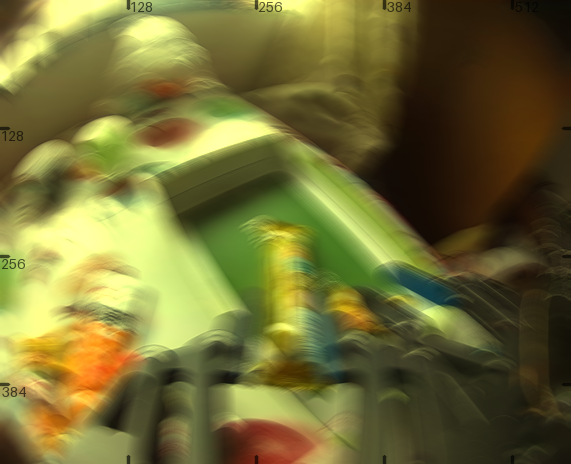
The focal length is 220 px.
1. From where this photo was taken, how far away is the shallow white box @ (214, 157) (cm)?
18.9 cm
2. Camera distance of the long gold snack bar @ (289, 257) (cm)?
15.1 cm
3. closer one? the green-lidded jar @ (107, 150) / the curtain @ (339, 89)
the green-lidded jar
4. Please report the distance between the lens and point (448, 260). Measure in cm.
65.7 cm
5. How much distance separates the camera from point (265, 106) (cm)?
50.7 cm
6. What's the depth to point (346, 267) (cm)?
18.4 cm
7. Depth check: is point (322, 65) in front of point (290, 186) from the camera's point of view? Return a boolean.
false
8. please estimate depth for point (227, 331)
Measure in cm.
8.5 cm
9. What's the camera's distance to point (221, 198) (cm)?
20.3 cm
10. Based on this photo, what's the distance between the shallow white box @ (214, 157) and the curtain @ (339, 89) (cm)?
48.3 cm
